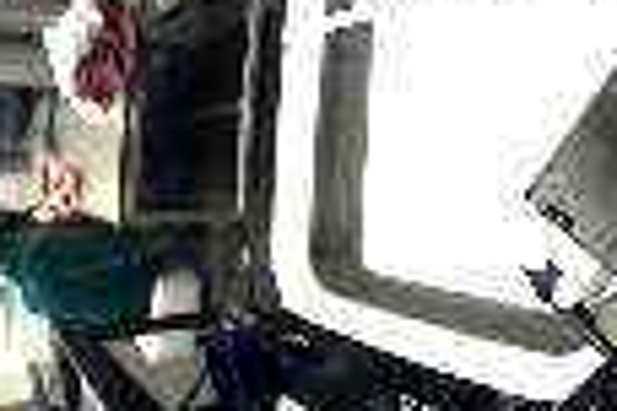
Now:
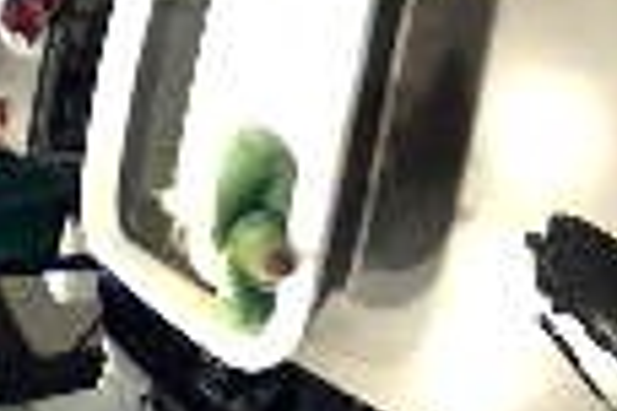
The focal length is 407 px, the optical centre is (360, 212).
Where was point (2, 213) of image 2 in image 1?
[96, 277]
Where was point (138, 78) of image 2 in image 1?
[319, 131]
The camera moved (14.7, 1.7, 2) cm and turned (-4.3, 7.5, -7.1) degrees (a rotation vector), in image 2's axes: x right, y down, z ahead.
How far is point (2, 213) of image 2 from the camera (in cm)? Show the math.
Match in image 1: (96, 277)
Lens distortion: too large to triangulate
Depth ≈ 153.4 cm
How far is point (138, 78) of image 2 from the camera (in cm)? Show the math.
Match in image 1: (319, 131)
Lens distortion: too large to triangulate
Depth ≈ 37.8 cm
